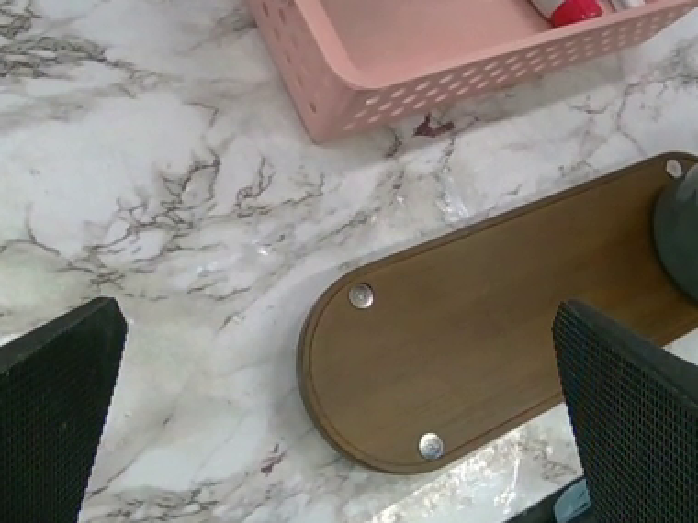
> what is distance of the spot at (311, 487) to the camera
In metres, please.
0.340 metres
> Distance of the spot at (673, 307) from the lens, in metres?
0.402 metres
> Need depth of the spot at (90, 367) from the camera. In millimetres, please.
137 millimetres
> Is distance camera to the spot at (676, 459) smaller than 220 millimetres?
yes
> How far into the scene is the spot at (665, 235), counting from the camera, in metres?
0.396 metres
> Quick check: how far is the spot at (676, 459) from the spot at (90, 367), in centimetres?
10.1 centimetres
